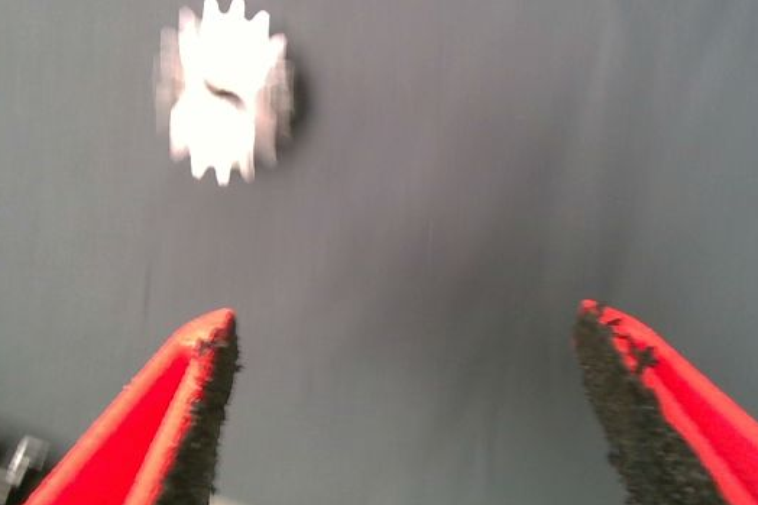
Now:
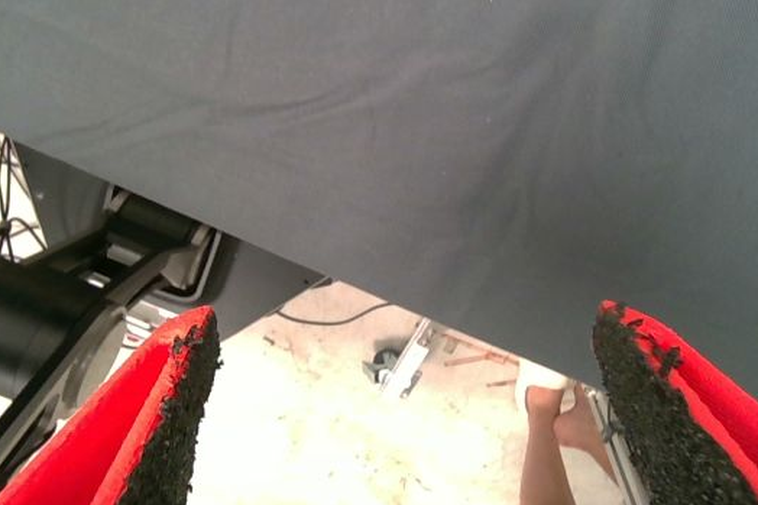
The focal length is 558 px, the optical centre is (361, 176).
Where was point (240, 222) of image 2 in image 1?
hidden
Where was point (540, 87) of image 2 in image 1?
[486, 331]
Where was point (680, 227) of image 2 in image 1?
hidden
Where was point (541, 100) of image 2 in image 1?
[488, 344]
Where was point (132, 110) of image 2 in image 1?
[43, 358]
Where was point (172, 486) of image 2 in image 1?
on the gripper
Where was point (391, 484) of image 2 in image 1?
out of view
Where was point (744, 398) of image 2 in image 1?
on the gripper
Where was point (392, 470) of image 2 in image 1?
out of view
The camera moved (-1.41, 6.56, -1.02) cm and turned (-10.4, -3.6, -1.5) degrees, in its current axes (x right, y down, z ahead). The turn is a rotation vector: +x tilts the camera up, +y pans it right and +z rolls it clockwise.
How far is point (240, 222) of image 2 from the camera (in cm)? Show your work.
Same point in image 1: hidden, so can't triangulate
Depth ≈ 30.0 cm
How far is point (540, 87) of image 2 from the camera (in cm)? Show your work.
Same point in image 1: (486, 331)
Lens distortion: small
Corrected for the turn = (486, 331) rotated by (10.4, 3.6, 1.5) degrees = (516, 231)
Shift in y = 231 − 87 = 144 px
Pixels from centre = 231 − 176 = 55 px
Depth = (focal length × move down − pixels from centre × move ahead) / shift = (558 × 6.56 − 55 × (-1.02)) / 144 = (3660.48 − (-56.1)) / 144 = 3716.58 / 144 = 25.8 cm
